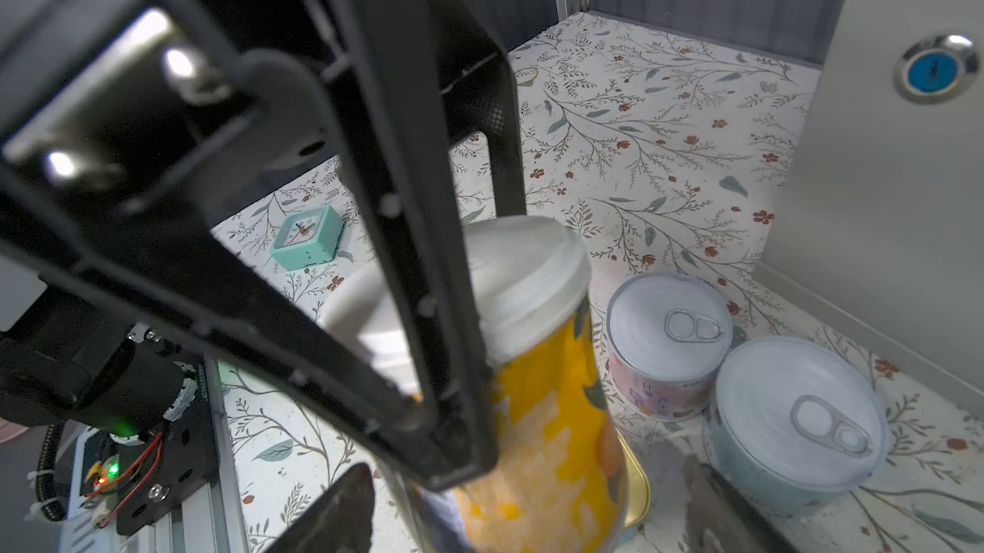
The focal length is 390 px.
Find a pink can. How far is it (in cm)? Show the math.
Location: (670, 330)
Edge pixels: (635, 407), (689, 276)
Size in the image = √((689 − 635)² + (407 − 276)²) = 142 px
True size ≈ 8.8 cm
Distance from the camera = focal length × true size ÷ size in the image = 390 × 8.8 ÷ 142 = 24.2 cm
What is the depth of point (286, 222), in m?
0.458
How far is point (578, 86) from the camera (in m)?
0.561
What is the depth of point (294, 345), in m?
0.063
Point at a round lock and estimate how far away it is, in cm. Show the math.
Location: (937, 66)
Edge pixels: (926, 39), (946, 99)
Size in the image = √((946 − 926)² + (99 − 39)²) = 63 px
True size ≈ 2.5 cm
Distance from the camera = focal length × true size ÷ size in the image = 390 × 2.5 ÷ 63 = 15.5 cm
